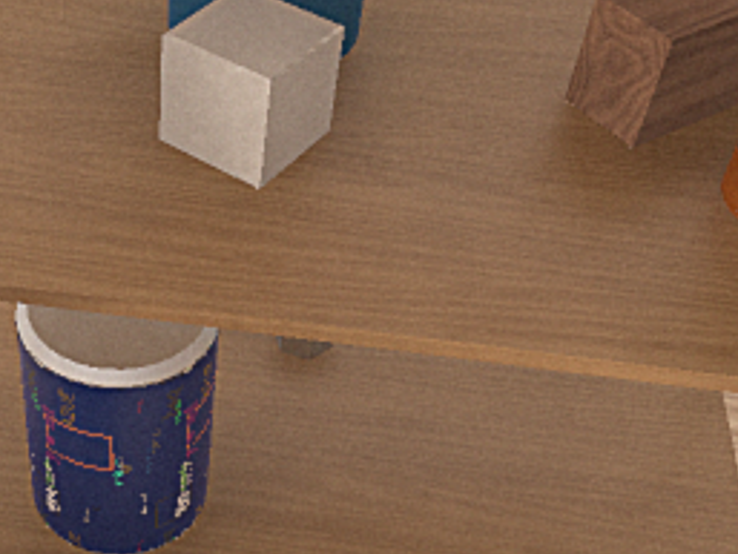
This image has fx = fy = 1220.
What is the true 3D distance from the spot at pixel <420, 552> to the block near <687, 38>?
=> around 8.9 in
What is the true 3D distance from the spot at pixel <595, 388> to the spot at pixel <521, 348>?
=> around 10.2 in
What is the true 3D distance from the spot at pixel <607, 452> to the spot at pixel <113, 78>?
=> around 11.2 in
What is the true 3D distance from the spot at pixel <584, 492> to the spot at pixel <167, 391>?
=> around 8.3 in
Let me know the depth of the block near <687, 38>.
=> around 15.6 in
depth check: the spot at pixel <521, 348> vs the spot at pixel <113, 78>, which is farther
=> the spot at pixel <113, 78>
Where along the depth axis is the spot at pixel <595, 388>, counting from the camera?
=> around 23.3 in
